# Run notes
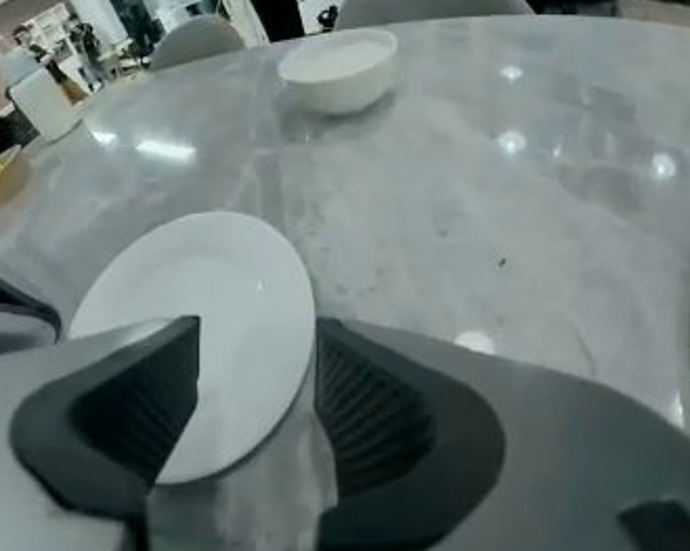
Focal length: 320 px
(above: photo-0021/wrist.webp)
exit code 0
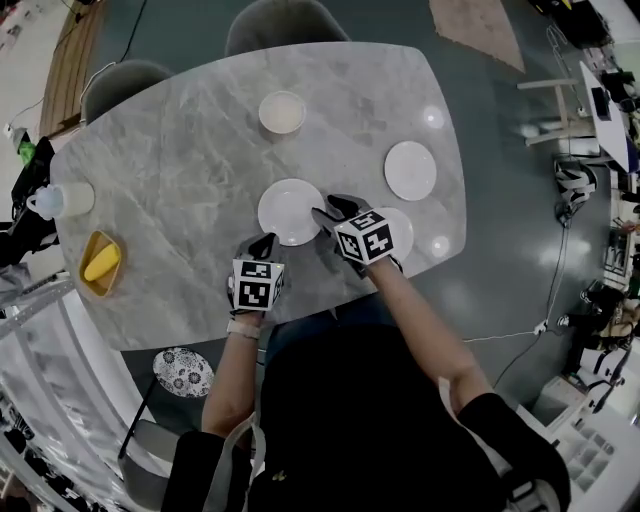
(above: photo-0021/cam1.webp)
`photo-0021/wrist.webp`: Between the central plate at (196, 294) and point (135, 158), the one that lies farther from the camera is point (135, 158).
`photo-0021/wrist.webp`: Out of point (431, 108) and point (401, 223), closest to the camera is point (401, 223).
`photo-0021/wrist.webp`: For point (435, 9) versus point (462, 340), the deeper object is point (435, 9).
